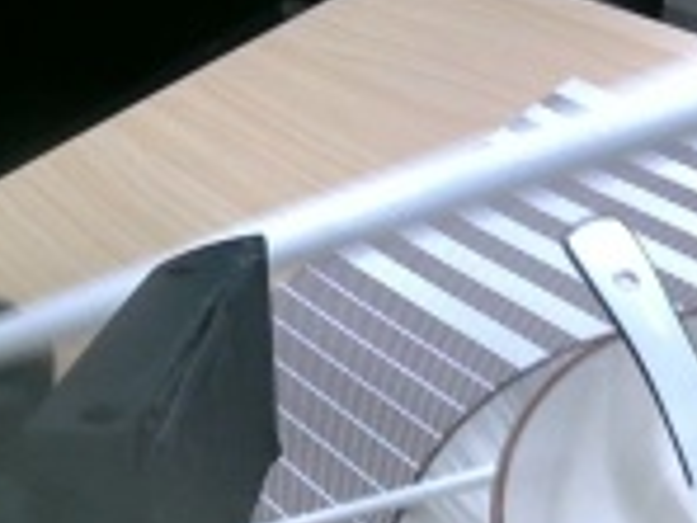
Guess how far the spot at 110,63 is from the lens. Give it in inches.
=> 60.1 inches
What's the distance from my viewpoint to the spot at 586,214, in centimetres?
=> 39.1 centimetres
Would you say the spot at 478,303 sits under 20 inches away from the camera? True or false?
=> True
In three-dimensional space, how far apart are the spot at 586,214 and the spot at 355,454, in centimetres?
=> 13.6 centimetres
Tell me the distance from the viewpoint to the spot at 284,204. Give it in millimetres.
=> 434 millimetres
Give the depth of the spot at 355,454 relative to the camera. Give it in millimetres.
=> 327 millimetres
